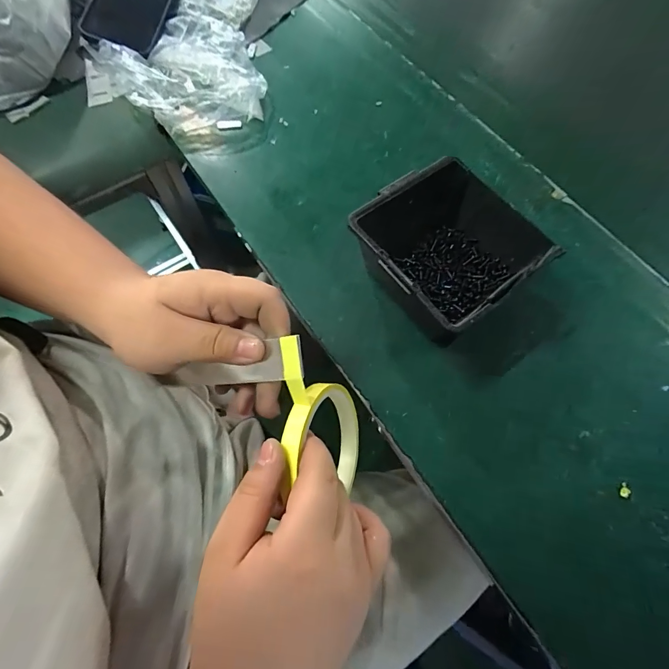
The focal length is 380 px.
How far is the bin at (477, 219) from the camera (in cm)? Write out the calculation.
Endpoints: (386, 292), (502, 198)
Physical size ≈ 12.1 cm
Apparent size = √((502 - 386)² + (292 - 198)²) = 149 px
Distance from the camera = focal length × physical size / apparent size = 380 × 12.1 / 149 = 30.9 cm
